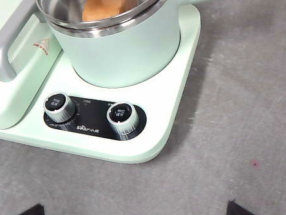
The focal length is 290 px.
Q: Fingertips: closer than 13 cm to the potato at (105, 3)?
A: no
